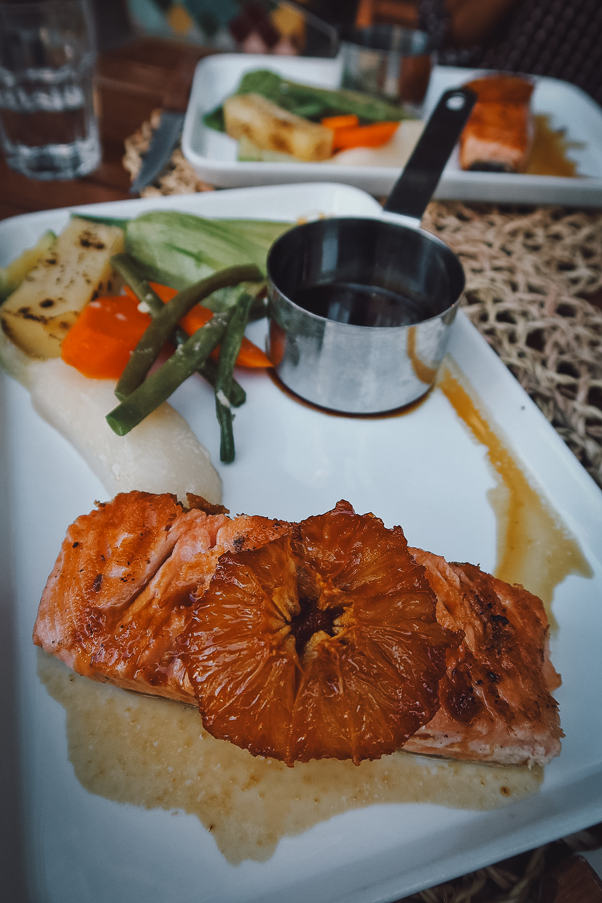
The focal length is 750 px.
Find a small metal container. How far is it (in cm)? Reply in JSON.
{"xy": [370, 290], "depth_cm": 30.5}
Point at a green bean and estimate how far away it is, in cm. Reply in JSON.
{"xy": [228, 374], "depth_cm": 27.3}
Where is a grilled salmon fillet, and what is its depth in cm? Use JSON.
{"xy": [174, 568], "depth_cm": 19.9}
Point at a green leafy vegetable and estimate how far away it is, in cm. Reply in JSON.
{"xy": [196, 245], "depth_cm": 31.0}
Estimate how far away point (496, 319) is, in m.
0.330
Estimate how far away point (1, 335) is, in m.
0.274
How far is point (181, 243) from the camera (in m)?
0.310
